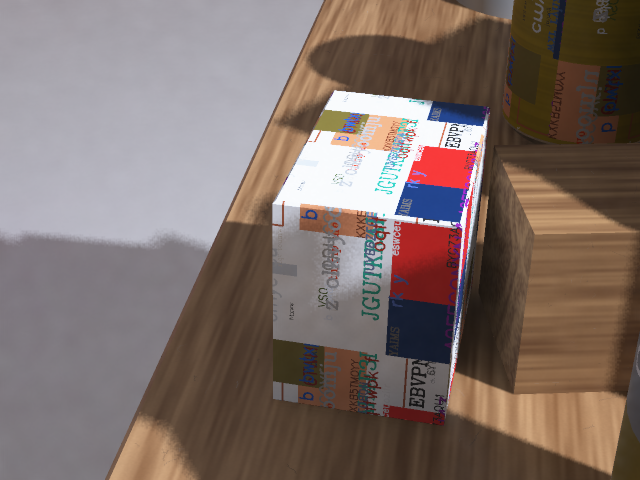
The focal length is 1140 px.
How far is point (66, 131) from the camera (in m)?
2.376
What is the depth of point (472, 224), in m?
0.342
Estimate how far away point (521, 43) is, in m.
0.475
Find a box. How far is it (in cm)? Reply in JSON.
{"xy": [377, 255], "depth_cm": 30.5}
